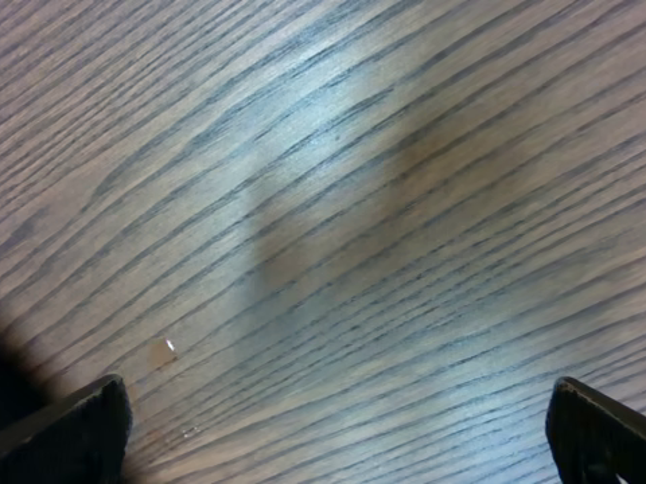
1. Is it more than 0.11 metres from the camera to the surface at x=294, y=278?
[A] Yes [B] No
A
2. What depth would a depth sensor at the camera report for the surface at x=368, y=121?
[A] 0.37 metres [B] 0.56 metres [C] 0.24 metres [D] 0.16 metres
D
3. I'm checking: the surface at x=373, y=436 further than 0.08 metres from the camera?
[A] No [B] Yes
B
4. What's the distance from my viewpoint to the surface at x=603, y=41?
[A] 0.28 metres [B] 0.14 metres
B
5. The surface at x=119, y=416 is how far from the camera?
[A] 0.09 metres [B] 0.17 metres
A
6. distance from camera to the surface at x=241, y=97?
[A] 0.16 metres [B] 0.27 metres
A
